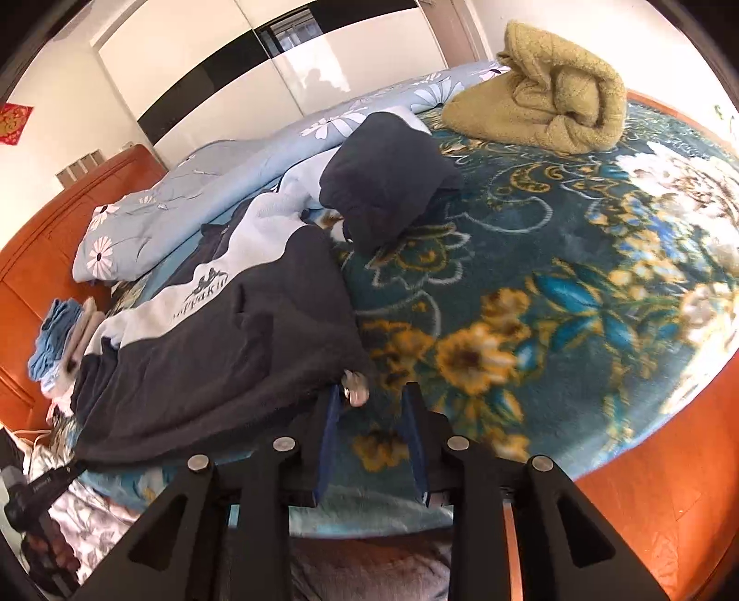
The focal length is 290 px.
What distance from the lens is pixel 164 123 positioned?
1.291 metres

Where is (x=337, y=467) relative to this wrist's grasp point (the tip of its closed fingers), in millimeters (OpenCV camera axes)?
(-18, 50, 12)

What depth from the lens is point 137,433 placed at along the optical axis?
0.187m

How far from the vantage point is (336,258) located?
25.6 centimetres

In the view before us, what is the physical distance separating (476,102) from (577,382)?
0.395 m

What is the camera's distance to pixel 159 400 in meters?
0.214

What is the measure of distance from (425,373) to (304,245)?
0.158 meters

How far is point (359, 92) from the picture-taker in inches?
57.09

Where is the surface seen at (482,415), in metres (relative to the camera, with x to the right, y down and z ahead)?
(0.058, 0.052, 0.128)

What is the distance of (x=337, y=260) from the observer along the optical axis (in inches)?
9.96

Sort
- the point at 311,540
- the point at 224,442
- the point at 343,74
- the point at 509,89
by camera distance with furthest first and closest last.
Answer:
the point at 343,74 → the point at 509,89 → the point at 224,442 → the point at 311,540

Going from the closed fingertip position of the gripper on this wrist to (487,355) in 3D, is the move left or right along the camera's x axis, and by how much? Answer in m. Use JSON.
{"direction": "right", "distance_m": 0.066}

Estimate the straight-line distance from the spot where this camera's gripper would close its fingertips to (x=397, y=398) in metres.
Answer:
0.031

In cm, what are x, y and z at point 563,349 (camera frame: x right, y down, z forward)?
(10.7, 2.0, 12.6)

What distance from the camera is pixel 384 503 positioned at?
4.74 inches

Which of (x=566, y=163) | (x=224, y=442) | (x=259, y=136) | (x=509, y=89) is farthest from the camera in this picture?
(x=259, y=136)

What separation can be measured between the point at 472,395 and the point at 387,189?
6.26 inches

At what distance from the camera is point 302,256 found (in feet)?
0.771

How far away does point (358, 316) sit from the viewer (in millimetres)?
202

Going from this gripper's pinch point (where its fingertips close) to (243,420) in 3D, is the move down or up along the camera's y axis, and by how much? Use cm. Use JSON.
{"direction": "down", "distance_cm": 3.3}

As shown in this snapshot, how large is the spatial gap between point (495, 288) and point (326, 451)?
143 millimetres

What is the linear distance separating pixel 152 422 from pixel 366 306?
0.226 meters

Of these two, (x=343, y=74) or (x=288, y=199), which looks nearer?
(x=288, y=199)

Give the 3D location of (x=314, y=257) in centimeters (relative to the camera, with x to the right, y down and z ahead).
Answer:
(-4.4, -4.7, 23.1)

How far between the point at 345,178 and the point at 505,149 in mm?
228

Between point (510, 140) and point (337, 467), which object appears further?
point (510, 140)

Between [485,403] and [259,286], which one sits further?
[259,286]
